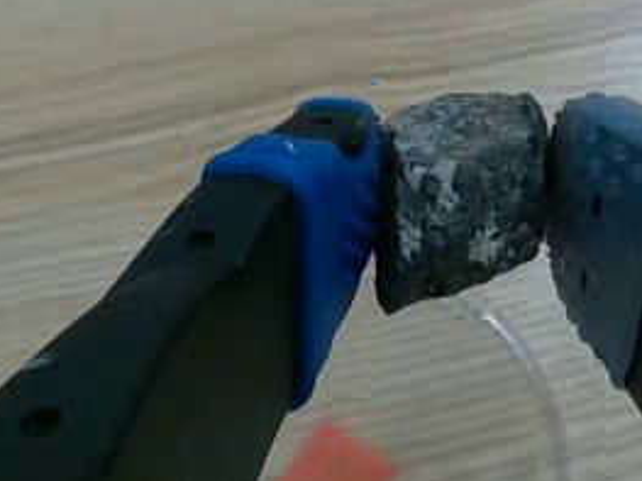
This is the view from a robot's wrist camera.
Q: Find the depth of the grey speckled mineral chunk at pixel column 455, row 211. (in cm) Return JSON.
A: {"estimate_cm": 14.0}
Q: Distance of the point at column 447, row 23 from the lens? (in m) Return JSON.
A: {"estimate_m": 0.225}
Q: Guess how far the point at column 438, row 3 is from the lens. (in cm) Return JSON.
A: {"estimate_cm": 22.7}
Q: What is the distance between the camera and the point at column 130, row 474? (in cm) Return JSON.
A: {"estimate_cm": 8.1}
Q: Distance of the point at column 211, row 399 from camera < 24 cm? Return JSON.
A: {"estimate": true}
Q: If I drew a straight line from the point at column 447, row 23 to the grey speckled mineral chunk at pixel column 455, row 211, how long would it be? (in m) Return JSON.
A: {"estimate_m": 0.098}
